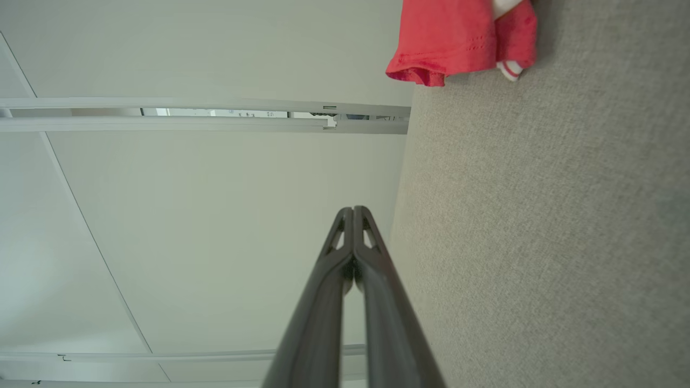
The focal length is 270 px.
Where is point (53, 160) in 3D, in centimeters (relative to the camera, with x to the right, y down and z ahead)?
(-76.0, -8.0, 66.6)

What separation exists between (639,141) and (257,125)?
701 millimetres

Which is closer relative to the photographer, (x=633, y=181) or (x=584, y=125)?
(x=633, y=181)

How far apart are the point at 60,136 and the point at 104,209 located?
0.219 metres

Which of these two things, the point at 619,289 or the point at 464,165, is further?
the point at 464,165

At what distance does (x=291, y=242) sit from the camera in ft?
2.900

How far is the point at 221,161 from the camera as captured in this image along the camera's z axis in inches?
28.64

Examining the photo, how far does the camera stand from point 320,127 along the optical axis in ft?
2.384

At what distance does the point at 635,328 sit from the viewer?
110mm

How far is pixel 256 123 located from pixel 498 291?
25.77 inches

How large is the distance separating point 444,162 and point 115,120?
78.1cm

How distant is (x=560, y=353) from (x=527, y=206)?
0.284ft

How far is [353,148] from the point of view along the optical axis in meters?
0.764

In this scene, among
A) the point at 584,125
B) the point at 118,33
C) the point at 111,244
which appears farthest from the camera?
the point at 111,244

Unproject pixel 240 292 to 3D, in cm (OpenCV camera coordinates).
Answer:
(-36.8, 36.6, 95.5)

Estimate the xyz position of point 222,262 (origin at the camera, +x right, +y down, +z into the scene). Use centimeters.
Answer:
(-39.9, 23.5, 88.1)

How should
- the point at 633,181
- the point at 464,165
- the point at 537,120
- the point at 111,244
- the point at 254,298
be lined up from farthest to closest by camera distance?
1. the point at 254,298
2. the point at 111,244
3. the point at 464,165
4. the point at 537,120
5. the point at 633,181

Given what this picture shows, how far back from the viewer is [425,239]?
12.75 inches

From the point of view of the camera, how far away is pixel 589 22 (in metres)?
0.129

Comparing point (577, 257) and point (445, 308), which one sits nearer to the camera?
point (577, 257)

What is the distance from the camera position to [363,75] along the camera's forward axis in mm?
687

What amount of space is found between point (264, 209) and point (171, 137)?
0.309 meters

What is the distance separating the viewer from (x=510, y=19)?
0.151 m
